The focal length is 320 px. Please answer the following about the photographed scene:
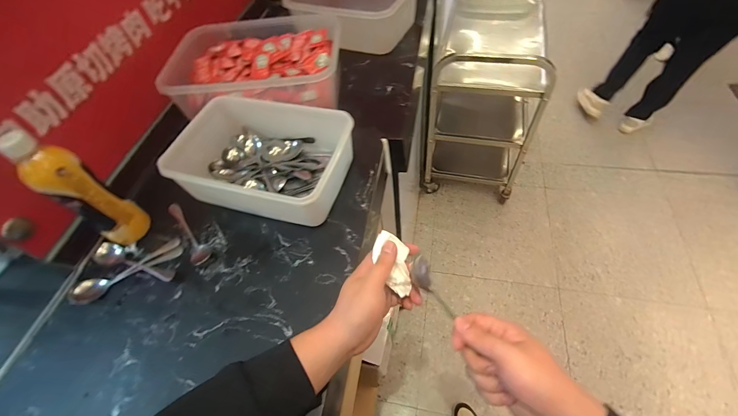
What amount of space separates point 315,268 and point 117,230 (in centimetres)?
34.4

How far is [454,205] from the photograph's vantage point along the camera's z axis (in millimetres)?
1987

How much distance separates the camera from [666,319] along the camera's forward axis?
59.93 inches

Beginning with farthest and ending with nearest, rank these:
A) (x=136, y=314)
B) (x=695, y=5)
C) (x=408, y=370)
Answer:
1. (x=695, y=5)
2. (x=408, y=370)
3. (x=136, y=314)

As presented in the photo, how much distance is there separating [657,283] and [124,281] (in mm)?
2154

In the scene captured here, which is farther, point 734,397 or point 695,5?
point 695,5

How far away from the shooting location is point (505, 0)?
1821 millimetres

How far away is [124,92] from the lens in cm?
64.0

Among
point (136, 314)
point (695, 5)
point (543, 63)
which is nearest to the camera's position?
point (136, 314)

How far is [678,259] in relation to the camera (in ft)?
5.559

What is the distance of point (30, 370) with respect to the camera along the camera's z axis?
18.34 inches

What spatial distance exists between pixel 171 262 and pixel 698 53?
268.1 cm

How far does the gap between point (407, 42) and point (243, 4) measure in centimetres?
60.2

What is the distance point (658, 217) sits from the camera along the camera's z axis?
1.866 metres

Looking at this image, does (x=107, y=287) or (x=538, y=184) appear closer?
(x=107, y=287)

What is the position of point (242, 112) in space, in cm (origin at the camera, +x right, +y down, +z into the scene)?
(-24.8, -18.6, 63.4)

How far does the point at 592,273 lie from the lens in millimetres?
1648

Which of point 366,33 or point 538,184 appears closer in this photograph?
point 366,33

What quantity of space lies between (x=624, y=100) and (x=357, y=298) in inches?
104.18

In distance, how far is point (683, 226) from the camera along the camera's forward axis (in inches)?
71.40

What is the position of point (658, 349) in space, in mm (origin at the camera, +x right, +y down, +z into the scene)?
(1274, 623, 1426)

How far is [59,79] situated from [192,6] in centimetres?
41.1

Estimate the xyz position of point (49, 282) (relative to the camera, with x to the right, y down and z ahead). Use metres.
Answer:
(-0.601, 0.140, 0.609)
